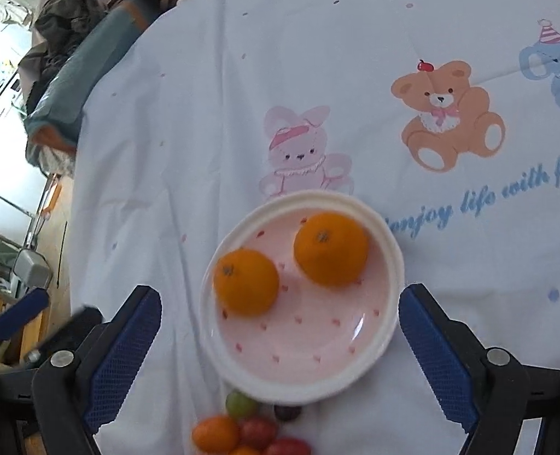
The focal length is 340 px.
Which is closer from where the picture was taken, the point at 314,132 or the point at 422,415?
the point at 422,415

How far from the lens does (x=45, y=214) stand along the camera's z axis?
6.782 ft

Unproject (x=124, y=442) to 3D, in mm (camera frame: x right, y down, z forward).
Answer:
(-170, 243, 291)

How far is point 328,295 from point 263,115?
9.74 inches

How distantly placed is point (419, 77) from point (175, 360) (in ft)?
1.32

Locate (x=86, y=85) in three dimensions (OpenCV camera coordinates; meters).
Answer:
(-0.356, -0.253, 0.504)

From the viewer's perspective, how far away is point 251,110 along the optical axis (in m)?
0.43

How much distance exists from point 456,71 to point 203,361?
0.40 meters

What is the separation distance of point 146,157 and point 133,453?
41.7cm

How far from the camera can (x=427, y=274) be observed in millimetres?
251

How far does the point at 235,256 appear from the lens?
0.987ft

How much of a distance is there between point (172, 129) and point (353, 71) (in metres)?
0.29

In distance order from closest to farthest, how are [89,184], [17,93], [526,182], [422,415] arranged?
[422,415] < [526,182] < [89,184] < [17,93]

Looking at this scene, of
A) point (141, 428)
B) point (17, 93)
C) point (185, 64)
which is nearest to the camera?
point (141, 428)

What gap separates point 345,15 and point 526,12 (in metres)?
0.27

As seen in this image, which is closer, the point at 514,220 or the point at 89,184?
the point at 514,220

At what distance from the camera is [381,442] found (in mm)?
210

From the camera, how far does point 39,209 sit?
2.10m

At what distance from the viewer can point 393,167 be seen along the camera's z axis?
0.998 ft

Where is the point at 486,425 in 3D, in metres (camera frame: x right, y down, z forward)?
(0.042, 0.042, 0.051)

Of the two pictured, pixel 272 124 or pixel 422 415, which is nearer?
pixel 422 415

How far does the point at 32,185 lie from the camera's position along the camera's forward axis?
83.07 inches

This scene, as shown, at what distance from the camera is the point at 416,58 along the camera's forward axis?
1.088 ft
